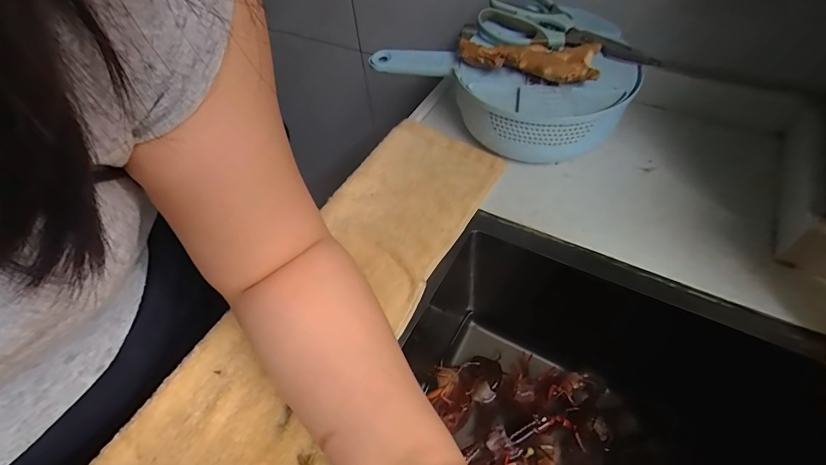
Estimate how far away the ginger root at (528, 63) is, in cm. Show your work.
Edge pixels: (458, 55), (591, 60)
Physical size: about 14.3 cm
Apparent size = sqrt((591 - 458)^2 + (60 - 55)^2) = 133 px
Focal length: about 400 px
Depth = focal length * physical size / apparent size = 400 * 14.3 / 133 = 43.0 cm
